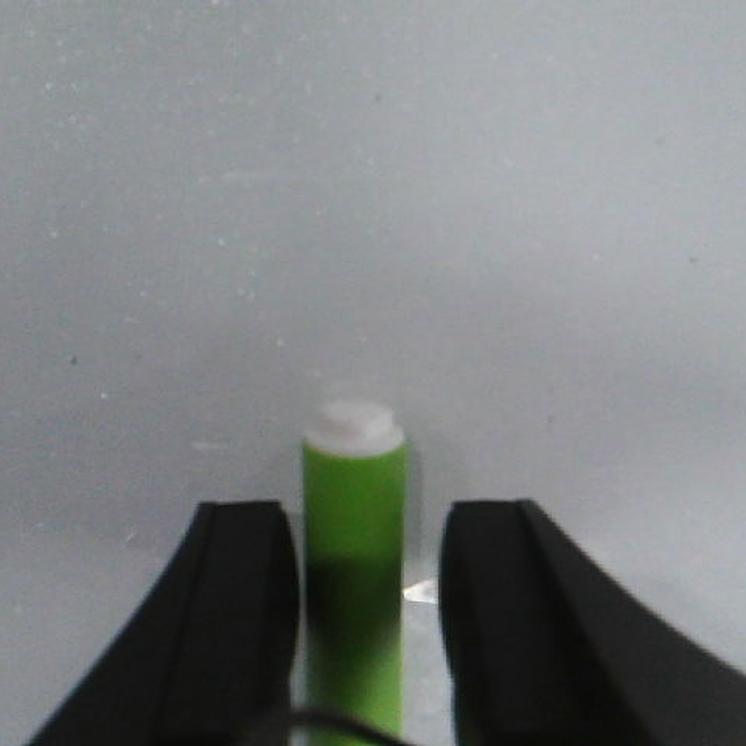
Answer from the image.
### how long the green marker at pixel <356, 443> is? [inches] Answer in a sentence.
The length of the green marker at pixel <356, 443> is about 1.9 in.

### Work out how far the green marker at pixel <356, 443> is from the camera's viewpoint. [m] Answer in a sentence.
From the viewpoint of this photo, the green marker at pixel <356, 443> is 0.114 m away.

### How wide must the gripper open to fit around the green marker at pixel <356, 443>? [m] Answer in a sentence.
A grasp on the green marker at pixel <356, 443> requires a jaw opening of about 0.015 m.

